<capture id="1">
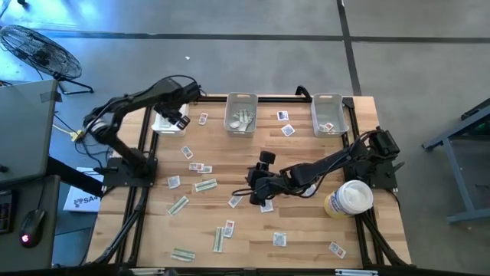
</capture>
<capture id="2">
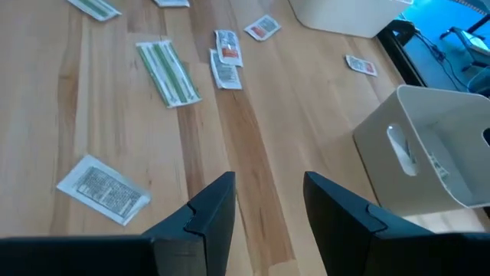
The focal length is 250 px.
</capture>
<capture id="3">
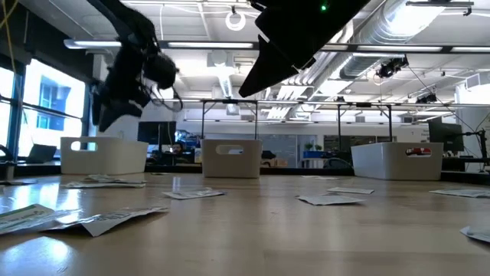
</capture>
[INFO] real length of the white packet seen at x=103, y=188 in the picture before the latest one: 2.5 inches
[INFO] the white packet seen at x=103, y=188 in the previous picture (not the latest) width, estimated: 1.3 inches
